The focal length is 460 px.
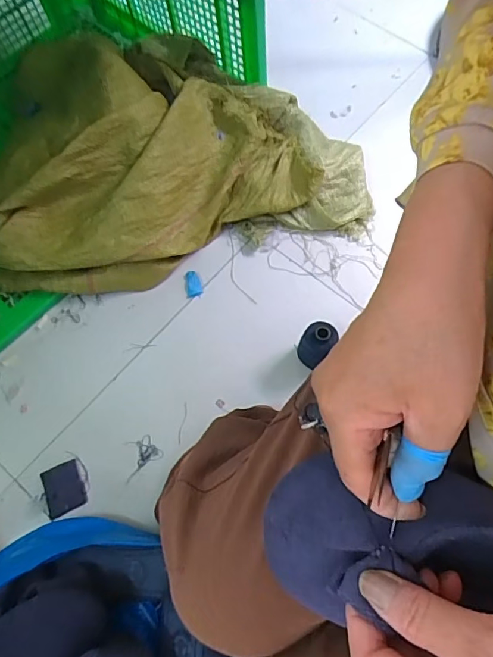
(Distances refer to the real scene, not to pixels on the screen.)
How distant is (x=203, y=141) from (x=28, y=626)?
2.629 feet

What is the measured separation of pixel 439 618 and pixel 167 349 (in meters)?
0.692

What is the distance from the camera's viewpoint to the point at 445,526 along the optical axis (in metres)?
0.229

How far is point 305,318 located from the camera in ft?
2.752

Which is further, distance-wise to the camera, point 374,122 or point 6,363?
point 374,122

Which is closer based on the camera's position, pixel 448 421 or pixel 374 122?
pixel 448 421

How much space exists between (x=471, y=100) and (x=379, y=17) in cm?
111.7

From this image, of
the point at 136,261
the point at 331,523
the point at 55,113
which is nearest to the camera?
the point at 331,523

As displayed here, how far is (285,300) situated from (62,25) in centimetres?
88.0

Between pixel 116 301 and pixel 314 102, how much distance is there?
2.085 ft

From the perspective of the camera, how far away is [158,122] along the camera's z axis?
846 millimetres

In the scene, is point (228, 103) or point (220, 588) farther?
point (228, 103)

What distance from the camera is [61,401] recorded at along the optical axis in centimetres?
82.3

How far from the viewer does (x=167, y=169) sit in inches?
32.87

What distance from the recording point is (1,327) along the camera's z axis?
2.835ft

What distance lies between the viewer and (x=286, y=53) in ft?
3.599

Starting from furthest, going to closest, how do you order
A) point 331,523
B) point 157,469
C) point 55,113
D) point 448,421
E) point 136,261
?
1. point 55,113
2. point 136,261
3. point 157,469
4. point 331,523
5. point 448,421

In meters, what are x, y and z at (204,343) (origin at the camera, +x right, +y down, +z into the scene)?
(-0.075, 0.027, 0.837)

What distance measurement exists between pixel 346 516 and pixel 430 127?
0.706ft

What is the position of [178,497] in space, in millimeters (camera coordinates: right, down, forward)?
(-47, 120, 324)

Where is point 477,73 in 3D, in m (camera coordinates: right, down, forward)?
(0.122, -0.134, 0.244)

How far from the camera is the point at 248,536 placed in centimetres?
27.3

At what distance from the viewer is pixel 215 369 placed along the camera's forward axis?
81.9 cm
